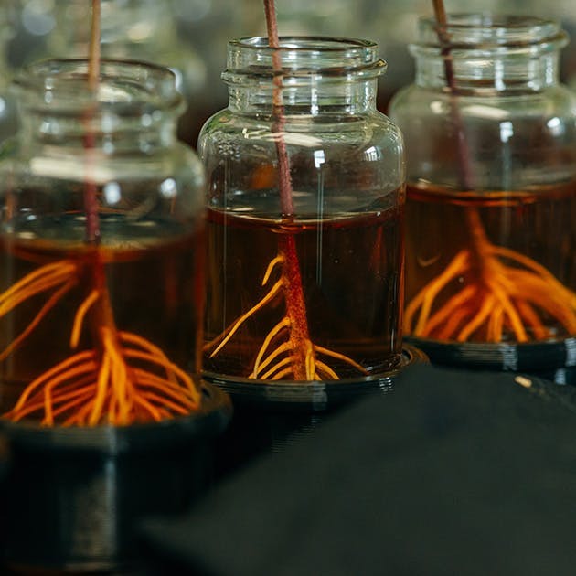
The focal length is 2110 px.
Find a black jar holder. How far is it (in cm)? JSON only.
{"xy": [290, 410], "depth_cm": 65.3}
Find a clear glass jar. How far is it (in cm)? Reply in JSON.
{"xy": [303, 218], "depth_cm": 66.3}
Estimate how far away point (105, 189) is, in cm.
61.1
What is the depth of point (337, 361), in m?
0.669
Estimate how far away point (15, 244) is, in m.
0.621
